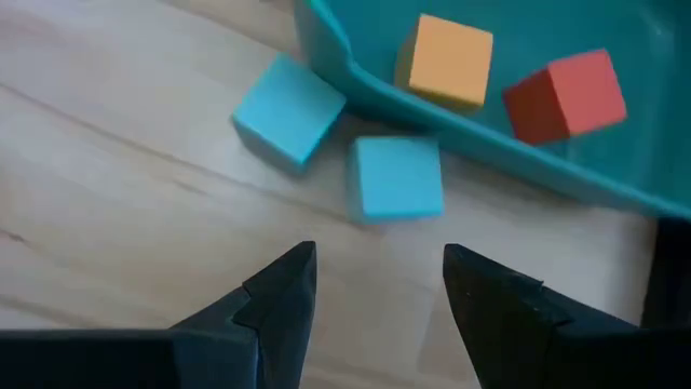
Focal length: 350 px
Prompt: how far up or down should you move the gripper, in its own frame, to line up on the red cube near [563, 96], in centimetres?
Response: up: 4.5 cm

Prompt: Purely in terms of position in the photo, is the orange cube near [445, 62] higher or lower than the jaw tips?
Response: higher

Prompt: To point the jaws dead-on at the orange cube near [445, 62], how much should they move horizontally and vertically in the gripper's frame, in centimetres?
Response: right: 2.5 cm, up: 5.8 cm

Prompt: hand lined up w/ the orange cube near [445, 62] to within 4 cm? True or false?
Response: false

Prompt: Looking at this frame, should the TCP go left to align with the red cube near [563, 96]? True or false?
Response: false

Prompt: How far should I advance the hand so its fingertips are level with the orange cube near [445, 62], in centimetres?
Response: 4.4 cm

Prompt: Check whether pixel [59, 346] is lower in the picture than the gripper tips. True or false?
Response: true

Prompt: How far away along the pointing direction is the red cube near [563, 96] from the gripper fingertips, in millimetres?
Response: 44 mm

